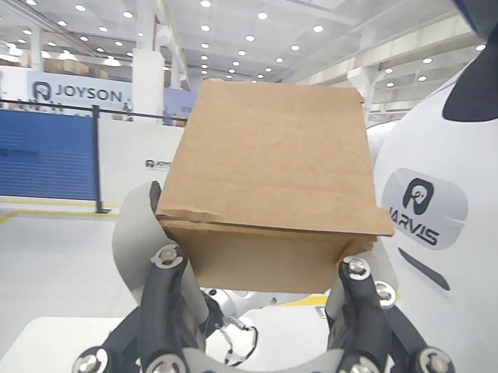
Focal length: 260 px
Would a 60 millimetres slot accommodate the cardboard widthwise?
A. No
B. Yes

A.

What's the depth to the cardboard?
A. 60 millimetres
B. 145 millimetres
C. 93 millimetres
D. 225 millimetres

C.

